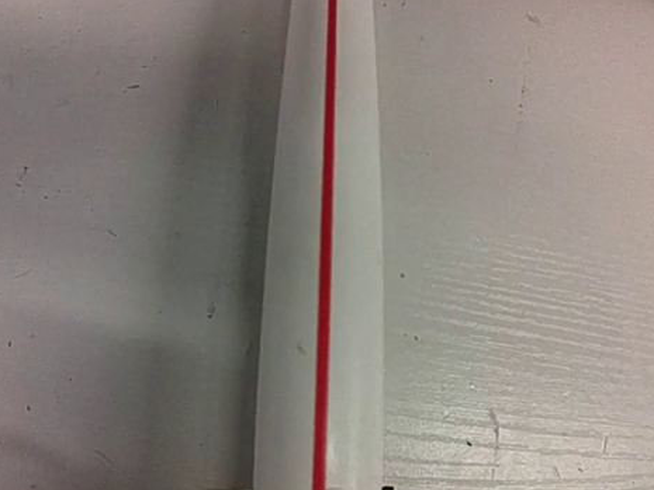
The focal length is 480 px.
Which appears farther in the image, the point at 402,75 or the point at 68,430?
the point at 402,75

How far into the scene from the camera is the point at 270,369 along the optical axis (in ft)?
0.305

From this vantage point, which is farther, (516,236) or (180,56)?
(180,56)

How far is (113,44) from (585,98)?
0.556 ft

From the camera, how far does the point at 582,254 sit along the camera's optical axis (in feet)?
0.407

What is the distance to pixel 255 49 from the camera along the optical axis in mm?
150

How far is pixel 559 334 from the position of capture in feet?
0.375

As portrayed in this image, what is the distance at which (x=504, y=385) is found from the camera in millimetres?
109

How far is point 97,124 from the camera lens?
0.136m

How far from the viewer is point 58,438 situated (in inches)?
3.89

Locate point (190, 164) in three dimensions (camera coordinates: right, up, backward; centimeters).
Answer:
(-3.8, 2.3, -13.0)

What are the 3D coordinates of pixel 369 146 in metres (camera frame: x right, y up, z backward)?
(0.010, 0.024, -0.116)

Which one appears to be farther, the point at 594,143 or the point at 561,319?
the point at 594,143

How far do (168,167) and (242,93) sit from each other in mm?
33

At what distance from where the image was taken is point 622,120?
0.480 ft

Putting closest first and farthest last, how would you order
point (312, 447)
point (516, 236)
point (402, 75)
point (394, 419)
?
point (312, 447), point (394, 419), point (516, 236), point (402, 75)

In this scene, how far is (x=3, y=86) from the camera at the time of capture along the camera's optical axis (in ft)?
0.472

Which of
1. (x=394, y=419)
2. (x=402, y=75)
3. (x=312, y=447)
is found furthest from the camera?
(x=402, y=75)

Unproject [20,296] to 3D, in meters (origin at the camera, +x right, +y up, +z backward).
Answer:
(-0.084, -0.013, -0.113)

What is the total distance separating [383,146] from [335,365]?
7.1 centimetres

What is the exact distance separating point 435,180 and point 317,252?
0.159ft

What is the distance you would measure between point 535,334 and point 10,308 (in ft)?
0.463
